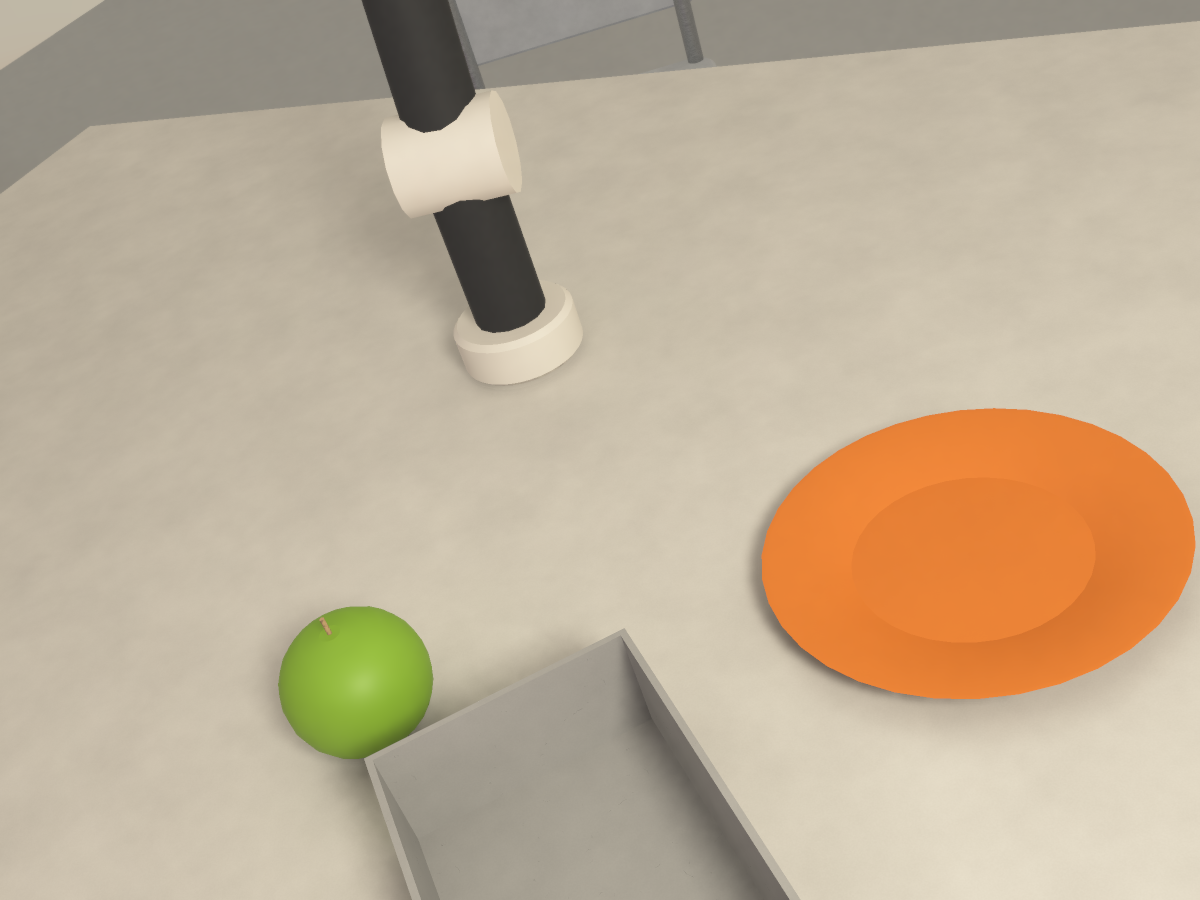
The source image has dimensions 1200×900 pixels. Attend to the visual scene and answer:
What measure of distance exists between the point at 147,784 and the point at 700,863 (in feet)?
1.047

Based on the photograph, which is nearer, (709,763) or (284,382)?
(709,763)

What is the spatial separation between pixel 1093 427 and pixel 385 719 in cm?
40.0

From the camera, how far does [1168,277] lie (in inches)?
32.81

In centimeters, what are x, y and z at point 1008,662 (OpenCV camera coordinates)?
(18.8, 9.8, 62.1)

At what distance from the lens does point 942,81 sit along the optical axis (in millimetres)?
1127

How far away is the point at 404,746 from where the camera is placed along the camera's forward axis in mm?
613

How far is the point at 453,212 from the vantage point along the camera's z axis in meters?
0.877

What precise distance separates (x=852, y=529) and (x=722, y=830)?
19.7cm

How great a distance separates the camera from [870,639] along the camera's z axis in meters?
0.656

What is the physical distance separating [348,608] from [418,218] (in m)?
0.581

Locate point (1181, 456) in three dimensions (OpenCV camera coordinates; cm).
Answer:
(30.5, 0.3, 71.0)

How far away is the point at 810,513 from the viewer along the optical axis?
734 mm

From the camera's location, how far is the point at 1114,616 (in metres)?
0.624

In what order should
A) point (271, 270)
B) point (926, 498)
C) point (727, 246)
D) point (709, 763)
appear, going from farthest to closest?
point (271, 270), point (727, 246), point (926, 498), point (709, 763)

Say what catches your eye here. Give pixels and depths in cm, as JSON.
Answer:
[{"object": "plate", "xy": [978, 553], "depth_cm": 68.9}]

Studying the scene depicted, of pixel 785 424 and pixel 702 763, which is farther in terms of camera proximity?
pixel 785 424

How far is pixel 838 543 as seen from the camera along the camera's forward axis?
28.29 inches
